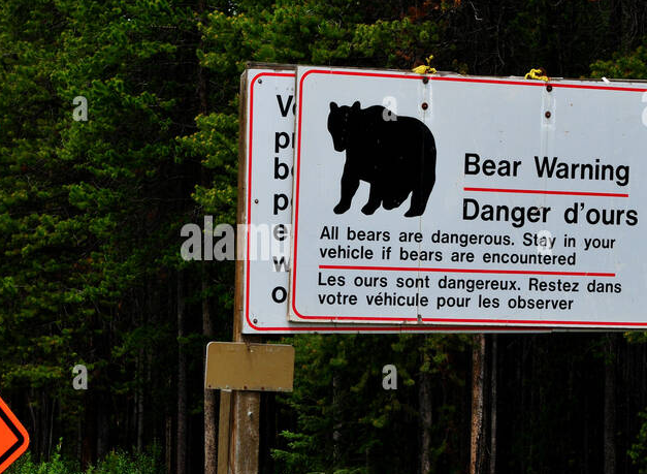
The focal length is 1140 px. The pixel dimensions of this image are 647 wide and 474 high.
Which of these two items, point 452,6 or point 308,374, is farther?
point 308,374

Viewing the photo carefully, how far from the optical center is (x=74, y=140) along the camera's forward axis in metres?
24.4

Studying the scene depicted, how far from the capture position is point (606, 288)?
10.0 meters

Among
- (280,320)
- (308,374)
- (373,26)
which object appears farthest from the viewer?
(308,374)

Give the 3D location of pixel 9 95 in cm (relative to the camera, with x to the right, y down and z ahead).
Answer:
(-782, -353, 2805)

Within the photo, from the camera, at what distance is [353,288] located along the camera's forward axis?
9490 mm

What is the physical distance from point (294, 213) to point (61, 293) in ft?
63.3

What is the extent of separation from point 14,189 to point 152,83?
5365 millimetres

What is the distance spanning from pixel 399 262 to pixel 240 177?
4.97 ft

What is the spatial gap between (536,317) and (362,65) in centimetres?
1207

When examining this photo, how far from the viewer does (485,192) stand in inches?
385

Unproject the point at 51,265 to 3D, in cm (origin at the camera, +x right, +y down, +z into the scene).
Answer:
(-670, 70, 2760)

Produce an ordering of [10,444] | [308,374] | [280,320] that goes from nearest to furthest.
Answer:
[10,444]
[280,320]
[308,374]

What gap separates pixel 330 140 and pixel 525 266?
197 centimetres

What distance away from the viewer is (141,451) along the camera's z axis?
1165 inches

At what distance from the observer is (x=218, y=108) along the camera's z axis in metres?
25.2

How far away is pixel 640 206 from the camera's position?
10188 millimetres

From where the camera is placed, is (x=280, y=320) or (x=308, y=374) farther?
(x=308, y=374)

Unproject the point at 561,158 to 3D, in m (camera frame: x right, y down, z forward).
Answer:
(2.04, -0.67, 10.00)

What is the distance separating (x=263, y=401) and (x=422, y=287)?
27.2 metres

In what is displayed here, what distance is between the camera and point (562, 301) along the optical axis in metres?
9.90

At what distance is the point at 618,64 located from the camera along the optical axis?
18.3 metres

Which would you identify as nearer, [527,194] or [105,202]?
[527,194]
